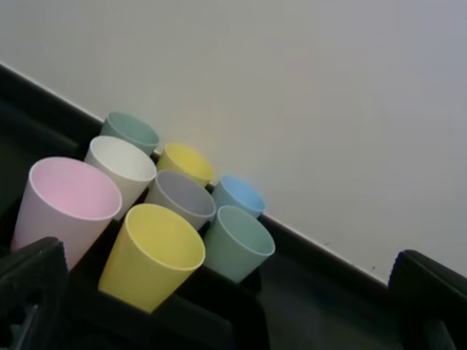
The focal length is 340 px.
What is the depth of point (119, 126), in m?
0.45
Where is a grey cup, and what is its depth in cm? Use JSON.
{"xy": [181, 189], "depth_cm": 40.1}
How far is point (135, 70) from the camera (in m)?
0.47
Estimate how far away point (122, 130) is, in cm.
45.5
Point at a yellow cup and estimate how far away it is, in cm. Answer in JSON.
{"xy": [144, 280], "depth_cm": 27.0}
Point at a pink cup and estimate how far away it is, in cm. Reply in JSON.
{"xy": [63, 191], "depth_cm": 30.4}
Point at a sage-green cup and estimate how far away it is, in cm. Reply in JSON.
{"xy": [230, 243], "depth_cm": 35.4}
